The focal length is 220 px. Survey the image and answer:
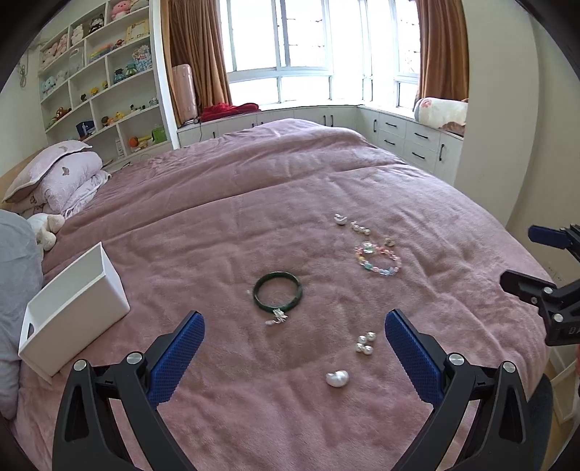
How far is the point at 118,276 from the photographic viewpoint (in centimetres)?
39.7

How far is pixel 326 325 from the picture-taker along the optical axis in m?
0.282

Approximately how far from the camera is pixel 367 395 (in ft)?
0.657

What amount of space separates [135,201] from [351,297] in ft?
2.493

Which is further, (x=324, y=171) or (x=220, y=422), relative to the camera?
(x=324, y=171)

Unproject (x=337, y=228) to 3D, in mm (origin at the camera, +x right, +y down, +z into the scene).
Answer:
(92, -42, 439)

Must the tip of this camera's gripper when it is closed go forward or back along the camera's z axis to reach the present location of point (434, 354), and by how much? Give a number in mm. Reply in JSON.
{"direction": "back", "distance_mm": 62}

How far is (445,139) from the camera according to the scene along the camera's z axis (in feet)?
3.681

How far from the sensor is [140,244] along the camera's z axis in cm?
47.1

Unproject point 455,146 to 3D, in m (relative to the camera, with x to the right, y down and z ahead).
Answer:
(1.086, -0.683, 1.059)

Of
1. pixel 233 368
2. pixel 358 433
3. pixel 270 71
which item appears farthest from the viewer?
pixel 270 71

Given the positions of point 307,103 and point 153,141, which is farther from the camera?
point 307,103

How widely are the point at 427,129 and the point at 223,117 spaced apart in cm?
169.3

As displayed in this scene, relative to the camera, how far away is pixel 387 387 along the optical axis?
203 millimetres

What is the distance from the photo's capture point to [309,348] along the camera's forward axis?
10.26 inches

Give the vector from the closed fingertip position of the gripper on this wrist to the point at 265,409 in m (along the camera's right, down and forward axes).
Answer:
(-0.029, 0.141, 0.067)

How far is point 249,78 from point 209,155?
5.660 feet

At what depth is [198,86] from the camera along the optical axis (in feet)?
5.216

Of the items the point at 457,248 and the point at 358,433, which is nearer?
the point at 358,433

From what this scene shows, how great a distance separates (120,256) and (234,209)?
1.109ft

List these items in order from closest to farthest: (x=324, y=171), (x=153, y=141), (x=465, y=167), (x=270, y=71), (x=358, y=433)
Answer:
(x=358, y=433)
(x=324, y=171)
(x=465, y=167)
(x=153, y=141)
(x=270, y=71)

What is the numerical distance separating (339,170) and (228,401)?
0.657 metres

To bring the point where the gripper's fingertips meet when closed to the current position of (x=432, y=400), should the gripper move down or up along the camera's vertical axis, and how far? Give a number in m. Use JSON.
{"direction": "down", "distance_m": 0.020}

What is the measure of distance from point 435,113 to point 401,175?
1.075m

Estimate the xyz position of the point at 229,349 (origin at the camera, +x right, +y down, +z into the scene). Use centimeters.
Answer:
(-8.2, 13.0, 26.3)

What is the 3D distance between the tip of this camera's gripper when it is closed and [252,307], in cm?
19.7

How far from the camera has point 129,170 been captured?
3.594ft
